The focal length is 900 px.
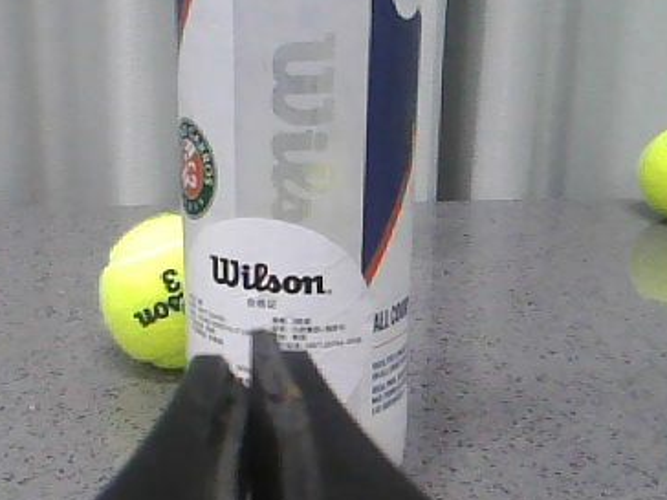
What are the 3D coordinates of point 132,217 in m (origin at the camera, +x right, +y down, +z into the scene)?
(-0.143, -0.023, 0.630)

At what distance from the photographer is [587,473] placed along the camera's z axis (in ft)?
1.092

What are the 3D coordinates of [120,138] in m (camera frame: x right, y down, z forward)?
(-0.157, -0.082, 0.649)

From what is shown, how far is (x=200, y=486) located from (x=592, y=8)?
677 millimetres

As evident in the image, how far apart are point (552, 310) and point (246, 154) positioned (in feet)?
0.900

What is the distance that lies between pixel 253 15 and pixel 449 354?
22.8 cm

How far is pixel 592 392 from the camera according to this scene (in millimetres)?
392

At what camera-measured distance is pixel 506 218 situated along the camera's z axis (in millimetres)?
650

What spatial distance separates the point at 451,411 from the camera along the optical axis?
37.2 cm

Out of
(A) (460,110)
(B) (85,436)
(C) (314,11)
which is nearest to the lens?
(C) (314,11)

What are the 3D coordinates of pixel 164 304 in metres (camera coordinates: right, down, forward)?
(-0.070, 0.023, 0.368)

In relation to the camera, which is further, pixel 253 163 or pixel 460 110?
pixel 460 110

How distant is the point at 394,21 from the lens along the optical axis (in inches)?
9.77

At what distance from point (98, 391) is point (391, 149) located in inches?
7.40

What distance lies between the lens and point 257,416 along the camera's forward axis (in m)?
0.112

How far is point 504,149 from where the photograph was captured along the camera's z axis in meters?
0.691

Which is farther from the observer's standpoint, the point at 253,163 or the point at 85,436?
the point at 85,436

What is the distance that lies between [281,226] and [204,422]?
0.159m

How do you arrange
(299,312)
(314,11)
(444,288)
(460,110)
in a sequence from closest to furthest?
(314,11), (299,312), (444,288), (460,110)

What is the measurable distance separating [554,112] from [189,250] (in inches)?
19.65

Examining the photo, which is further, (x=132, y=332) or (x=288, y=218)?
(x=132, y=332)

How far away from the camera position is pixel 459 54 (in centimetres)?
68.0

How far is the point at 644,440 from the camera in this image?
1.171 ft
